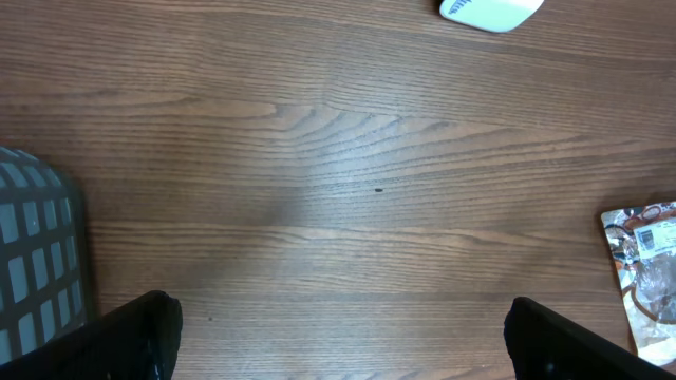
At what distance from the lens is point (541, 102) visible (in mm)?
399

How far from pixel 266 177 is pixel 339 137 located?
86 millimetres

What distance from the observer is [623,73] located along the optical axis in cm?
41.7

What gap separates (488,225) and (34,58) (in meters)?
0.483

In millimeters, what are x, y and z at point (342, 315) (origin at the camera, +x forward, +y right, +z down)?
(371, 3, 134)

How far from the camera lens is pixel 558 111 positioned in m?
0.404

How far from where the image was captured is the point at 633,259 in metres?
0.409

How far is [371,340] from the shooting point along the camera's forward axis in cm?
37.8

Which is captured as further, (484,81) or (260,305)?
(484,81)

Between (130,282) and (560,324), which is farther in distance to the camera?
(130,282)

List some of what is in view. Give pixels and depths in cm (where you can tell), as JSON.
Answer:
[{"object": "scanner", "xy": [488, 11]}, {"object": "grey mesh basket", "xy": [31, 253]}, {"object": "plastic bag", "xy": [644, 276], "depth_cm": 41.4}]

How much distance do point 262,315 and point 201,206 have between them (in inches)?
5.05

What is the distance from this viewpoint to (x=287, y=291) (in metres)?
0.359

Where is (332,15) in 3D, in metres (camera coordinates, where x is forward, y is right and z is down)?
(0.351, -0.008, -0.181)

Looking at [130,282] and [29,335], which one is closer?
[29,335]

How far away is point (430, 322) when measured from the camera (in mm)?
389

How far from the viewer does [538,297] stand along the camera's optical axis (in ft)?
1.355

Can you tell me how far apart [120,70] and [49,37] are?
0.210 feet
